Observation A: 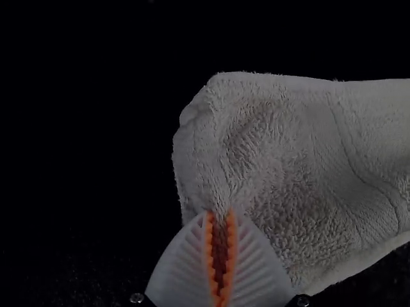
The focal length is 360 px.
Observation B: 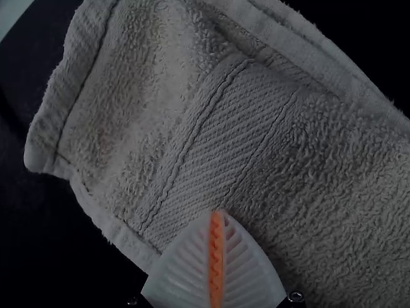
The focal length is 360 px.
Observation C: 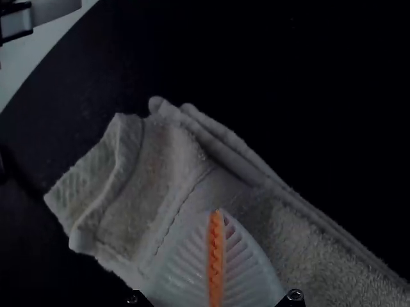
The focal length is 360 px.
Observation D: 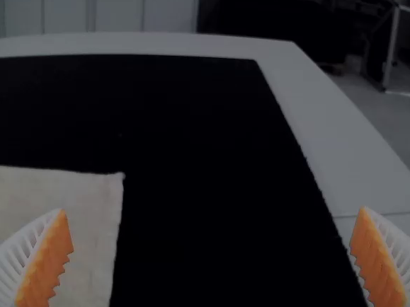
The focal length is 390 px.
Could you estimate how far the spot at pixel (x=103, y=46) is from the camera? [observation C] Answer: 36.9 cm.
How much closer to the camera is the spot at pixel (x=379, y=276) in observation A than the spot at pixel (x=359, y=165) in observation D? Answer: 38.0 cm.
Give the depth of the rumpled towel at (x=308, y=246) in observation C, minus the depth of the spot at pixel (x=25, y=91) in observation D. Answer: -47.3 cm.
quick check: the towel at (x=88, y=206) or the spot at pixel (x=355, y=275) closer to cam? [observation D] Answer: The spot at pixel (x=355, y=275).
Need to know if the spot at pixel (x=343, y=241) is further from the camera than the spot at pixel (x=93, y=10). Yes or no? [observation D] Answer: No.
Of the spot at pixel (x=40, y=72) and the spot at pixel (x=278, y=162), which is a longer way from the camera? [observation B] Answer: The spot at pixel (x=40, y=72).
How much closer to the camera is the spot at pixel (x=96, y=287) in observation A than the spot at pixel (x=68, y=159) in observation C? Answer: 15.5 cm.
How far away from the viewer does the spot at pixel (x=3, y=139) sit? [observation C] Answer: 40.6 cm.
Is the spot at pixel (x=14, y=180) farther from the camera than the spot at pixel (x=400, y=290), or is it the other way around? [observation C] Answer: The spot at pixel (x=14, y=180).
